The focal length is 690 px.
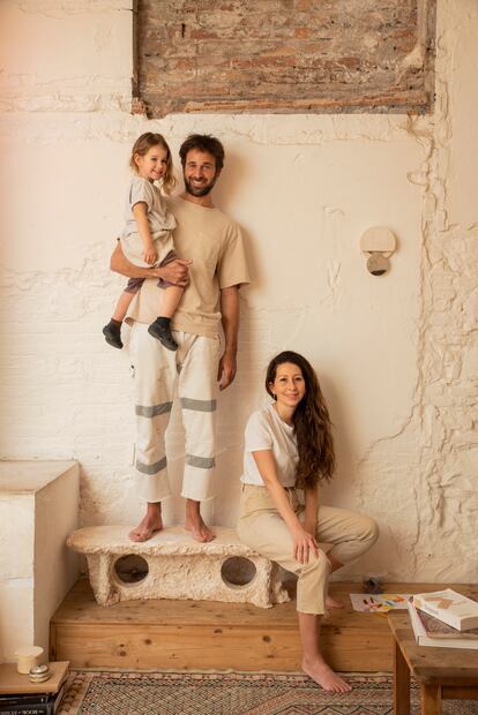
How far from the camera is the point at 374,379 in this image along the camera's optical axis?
3.14m

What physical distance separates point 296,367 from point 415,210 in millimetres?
936

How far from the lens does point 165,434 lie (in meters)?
3.15

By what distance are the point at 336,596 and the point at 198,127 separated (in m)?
2.17

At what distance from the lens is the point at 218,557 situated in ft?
9.35

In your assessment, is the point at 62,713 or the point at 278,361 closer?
the point at 62,713

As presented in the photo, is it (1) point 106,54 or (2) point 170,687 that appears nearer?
(2) point 170,687

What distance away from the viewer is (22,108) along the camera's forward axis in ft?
10.2

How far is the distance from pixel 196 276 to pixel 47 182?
32.9 inches

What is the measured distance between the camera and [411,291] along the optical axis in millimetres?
3117

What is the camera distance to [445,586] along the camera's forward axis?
311 centimetres

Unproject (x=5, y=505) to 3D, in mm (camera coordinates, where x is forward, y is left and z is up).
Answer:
(2496, 846, -537)

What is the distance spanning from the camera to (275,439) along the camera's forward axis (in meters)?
2.76

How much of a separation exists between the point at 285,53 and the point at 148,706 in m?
2.78

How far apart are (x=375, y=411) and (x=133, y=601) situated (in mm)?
1343

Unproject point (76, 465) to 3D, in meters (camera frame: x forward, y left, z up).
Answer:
(3.13, 0.74, -0.49)

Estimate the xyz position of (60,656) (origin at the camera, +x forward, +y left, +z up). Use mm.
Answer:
(2684, 694, -1166)

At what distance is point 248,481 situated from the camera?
111 inches

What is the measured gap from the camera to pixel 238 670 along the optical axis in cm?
268

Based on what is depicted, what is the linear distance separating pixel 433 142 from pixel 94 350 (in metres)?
1.80
